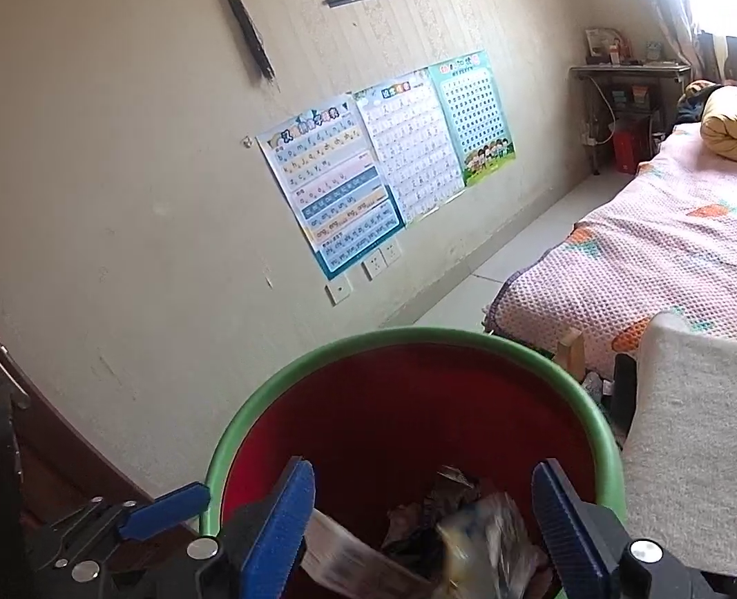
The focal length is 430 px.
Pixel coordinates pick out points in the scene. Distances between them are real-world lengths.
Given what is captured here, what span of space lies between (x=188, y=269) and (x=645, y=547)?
131.7 cm

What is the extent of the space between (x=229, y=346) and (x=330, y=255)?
1.535ft

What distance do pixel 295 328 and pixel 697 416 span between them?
1.366 metres

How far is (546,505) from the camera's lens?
0.091 m

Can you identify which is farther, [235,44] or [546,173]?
[546,173]

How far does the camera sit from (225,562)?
6.9 cm

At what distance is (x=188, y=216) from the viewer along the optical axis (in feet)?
3.886

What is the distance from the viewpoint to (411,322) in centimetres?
178.1

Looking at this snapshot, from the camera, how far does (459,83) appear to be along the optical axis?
1.643 m

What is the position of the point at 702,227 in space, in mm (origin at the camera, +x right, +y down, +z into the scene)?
(840, -223, 834)

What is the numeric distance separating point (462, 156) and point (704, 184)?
3.326ft

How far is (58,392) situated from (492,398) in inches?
51.20

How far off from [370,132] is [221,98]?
56.1 centimetres

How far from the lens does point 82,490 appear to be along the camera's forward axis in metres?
0.935

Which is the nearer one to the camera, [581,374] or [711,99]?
[581,374]

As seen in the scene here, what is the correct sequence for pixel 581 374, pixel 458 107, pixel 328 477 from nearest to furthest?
pixel 328 477 < pixel 581 374 < pixel 458 107

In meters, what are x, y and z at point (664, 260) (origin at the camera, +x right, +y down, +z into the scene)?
(0.658, -0.113, 0.787)

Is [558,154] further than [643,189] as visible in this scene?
Yes

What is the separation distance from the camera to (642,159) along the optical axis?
2.146 m

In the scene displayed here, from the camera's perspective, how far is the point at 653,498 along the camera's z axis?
17.0 centimetres

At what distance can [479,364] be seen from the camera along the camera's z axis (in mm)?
265

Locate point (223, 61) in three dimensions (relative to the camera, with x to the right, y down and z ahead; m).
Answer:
(-0.460, -0.744, 1.109)

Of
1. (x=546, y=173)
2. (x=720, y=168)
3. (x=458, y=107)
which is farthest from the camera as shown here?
(x=546, y=173)
